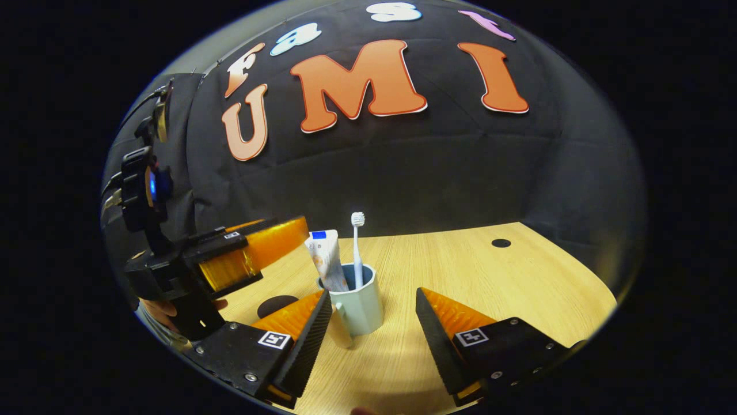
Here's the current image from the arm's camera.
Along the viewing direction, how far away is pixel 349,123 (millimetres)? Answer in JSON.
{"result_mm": 434}

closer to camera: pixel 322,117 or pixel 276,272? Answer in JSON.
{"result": "pixel 276,272"}

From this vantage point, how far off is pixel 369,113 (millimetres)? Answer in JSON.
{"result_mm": 413}

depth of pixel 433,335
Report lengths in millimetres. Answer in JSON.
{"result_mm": 82}

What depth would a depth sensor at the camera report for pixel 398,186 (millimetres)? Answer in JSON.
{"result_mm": 484}

